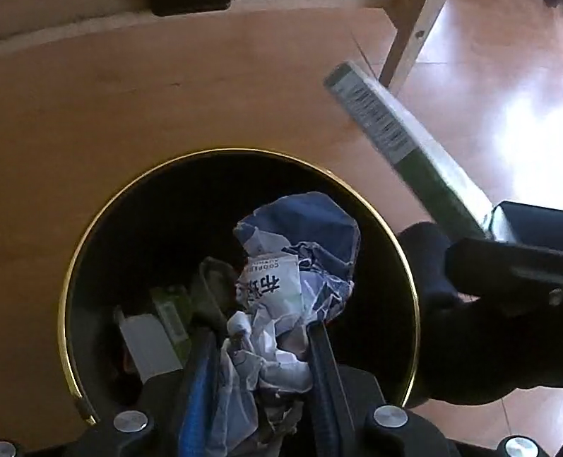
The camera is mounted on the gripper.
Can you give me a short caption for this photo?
Robot grippers handle a crumpled wrapper and a small box over a round black bin.
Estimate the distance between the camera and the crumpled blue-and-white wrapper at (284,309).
11.4 cm
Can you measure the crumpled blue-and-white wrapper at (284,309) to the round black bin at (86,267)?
19.0 cm
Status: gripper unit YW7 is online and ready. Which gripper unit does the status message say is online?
The status message says gripper unit YW7 is online.
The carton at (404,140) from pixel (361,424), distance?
9.0 cm
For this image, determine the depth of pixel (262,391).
10.1 cm
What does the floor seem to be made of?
Wood or wood-look tiles
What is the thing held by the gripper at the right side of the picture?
A small green and white box
